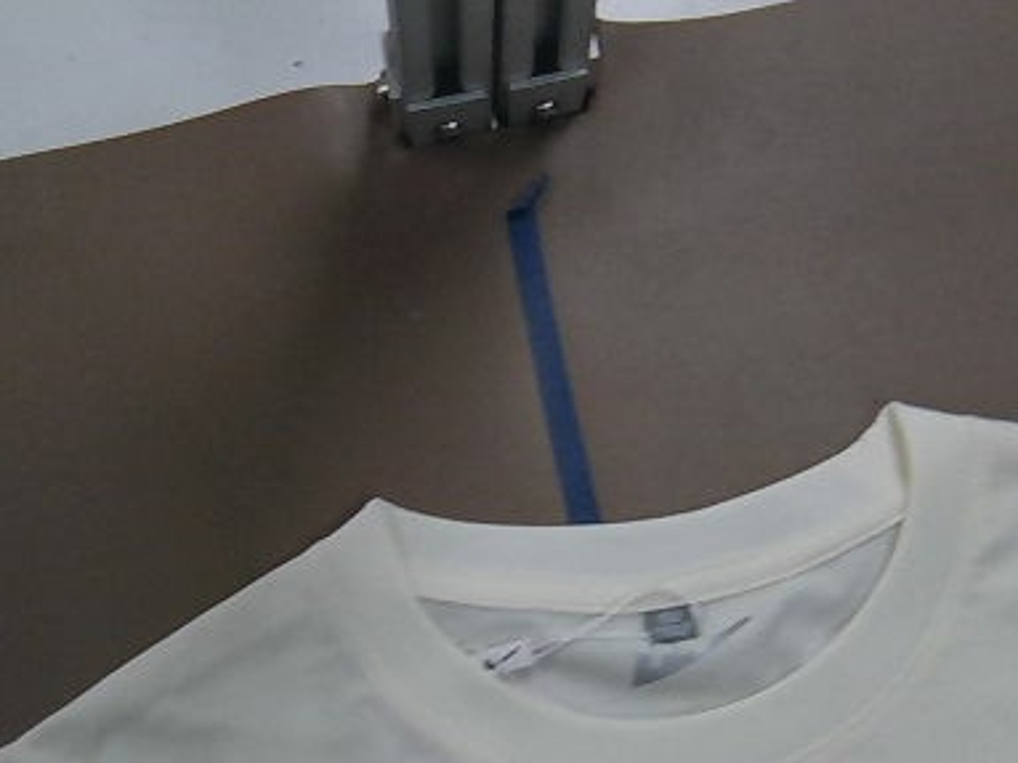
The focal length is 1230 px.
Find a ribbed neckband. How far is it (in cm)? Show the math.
Position in the image: (907, 474)
Opposite edges: (373, 681), (953, 572)
Apparent size = √((953 - 373)² + (681 - 572)²) = 590 px
Actual size ≈ 17.9 cm
Distance = focal length · actual size / apparent size = 1230 · 17.9 / 590 = 37.3 cm
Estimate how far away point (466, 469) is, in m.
0.390
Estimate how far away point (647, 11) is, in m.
0.552
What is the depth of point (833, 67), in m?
0.422
